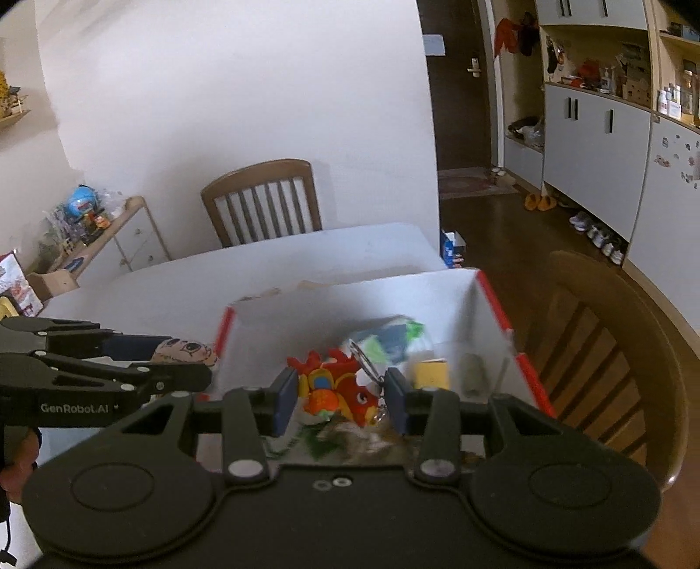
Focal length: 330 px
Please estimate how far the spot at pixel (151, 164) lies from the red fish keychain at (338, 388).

56.4 inches

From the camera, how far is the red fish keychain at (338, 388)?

The red fish keychain at (338, 388) sits about 5.8 inches away.

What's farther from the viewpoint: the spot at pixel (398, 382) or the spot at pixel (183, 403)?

Looks like the spot at pixel (398, 382).

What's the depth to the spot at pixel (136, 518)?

1.4 inches.

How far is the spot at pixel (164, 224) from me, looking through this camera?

That's 51.9 inches.

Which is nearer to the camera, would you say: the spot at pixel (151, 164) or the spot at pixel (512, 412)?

The spot at pixel (512, 412) is in front.

